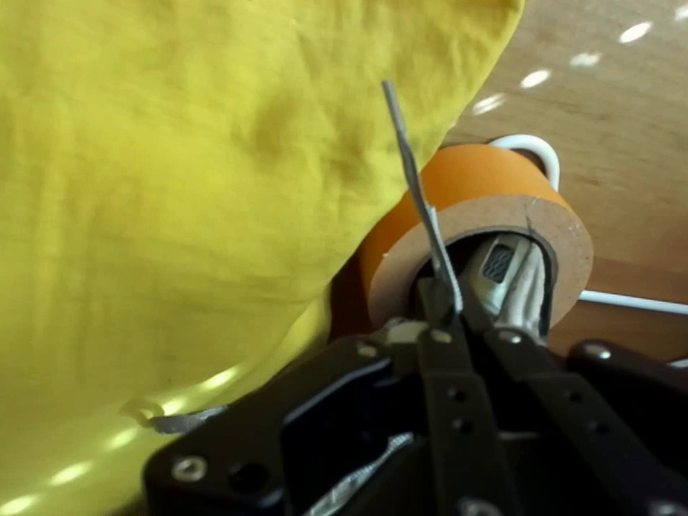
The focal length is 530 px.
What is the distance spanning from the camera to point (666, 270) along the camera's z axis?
1.182 feet

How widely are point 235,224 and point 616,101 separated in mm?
216

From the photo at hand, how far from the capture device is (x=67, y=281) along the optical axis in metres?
0.170

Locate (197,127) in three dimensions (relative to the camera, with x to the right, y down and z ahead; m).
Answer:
(-0.051, -0.046, 0.185)

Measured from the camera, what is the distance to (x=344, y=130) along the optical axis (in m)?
0.202

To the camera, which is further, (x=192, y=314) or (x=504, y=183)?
(x=504, y=183)

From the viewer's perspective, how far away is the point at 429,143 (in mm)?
222

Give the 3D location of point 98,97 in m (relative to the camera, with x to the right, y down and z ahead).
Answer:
(-0.080, -0.052, 0.174)

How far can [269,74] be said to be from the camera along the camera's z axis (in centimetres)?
19.4

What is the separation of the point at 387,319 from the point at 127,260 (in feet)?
0.466

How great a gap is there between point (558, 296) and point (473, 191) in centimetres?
8.3

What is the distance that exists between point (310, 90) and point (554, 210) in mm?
126

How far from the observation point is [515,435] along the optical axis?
9.7 centimetres

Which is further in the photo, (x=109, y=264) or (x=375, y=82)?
(x=375, y=82)

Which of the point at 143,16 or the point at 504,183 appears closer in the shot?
the point at 143,16

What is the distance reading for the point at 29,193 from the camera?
0.543 ft

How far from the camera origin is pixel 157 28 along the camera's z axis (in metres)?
0.178

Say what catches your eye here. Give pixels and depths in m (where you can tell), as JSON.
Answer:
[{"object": "tape roll", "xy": [483, 170], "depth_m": 0.250}, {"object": "lace", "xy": [409, 166]}]
